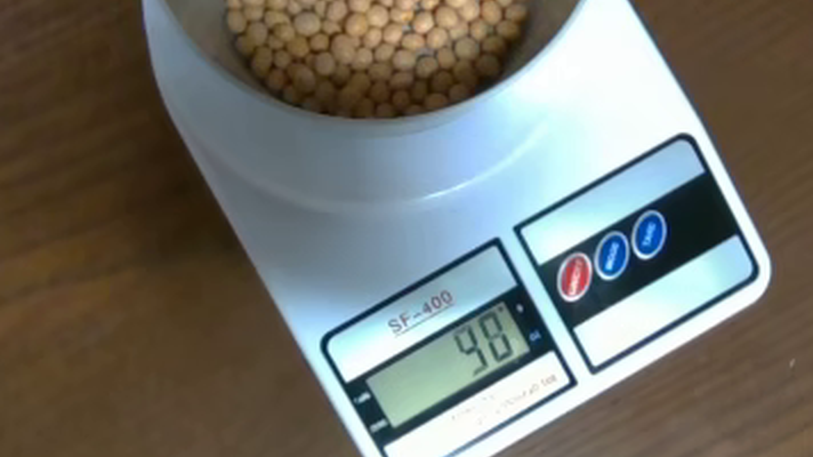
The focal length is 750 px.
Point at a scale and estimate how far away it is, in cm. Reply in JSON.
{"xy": [505, 247], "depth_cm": 24.3}
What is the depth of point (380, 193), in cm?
22.8
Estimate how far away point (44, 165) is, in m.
0.264
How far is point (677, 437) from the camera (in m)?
0.261
